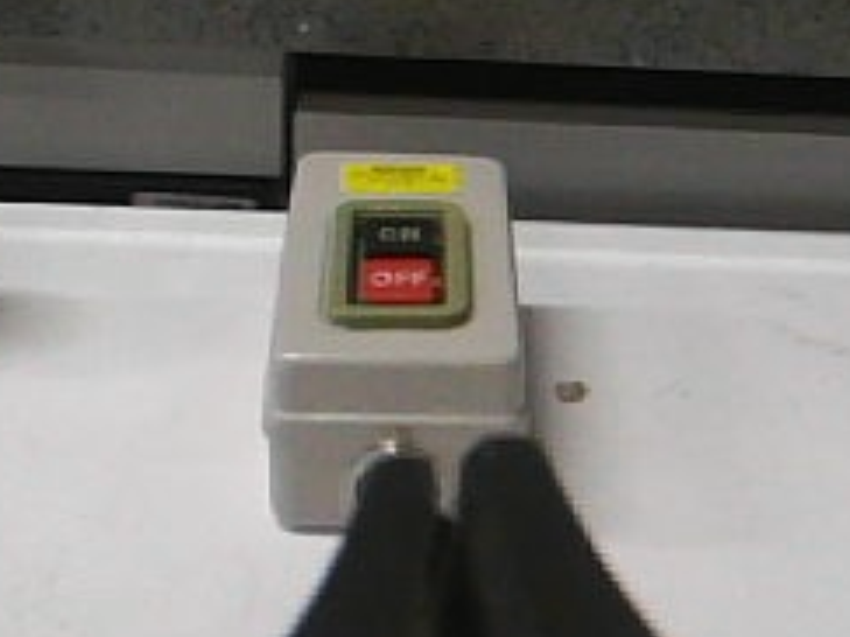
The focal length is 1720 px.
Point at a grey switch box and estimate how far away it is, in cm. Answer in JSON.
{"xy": [400, 309], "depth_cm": 39.2}
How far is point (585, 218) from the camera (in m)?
0.550
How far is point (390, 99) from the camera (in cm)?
53.3
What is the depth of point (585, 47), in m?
0.509
